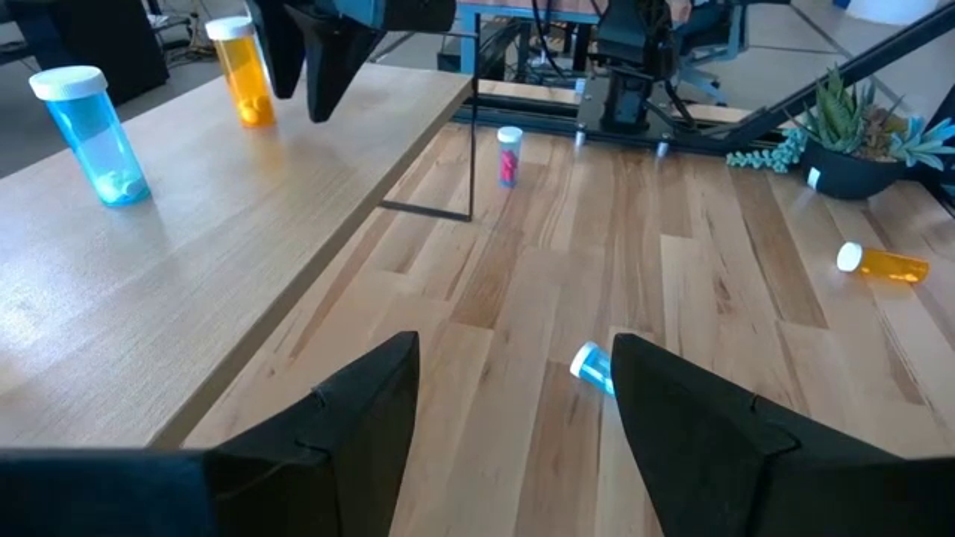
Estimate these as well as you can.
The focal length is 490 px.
1. If the image were mirrored left-to-right, which side would the light blue bottle seen at column 67, row 87 be on relative to the yellow bottle seen at column 230, row 30, right or left?
A) right B) left
A
2. Reading this image like a line of English text, which would you reach first, the yellow bottle seen at column 230, row 30 or the light blue bottle seen at column 67, row 87?
A) the light blue bottle B) the yellow bottle
A
